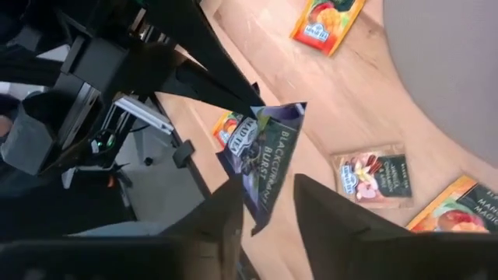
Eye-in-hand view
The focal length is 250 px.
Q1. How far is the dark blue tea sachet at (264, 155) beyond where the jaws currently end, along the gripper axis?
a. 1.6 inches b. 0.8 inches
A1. b.

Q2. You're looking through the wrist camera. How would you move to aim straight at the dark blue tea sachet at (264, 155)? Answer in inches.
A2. 0.1 inches to the left / 0.2 inches up.

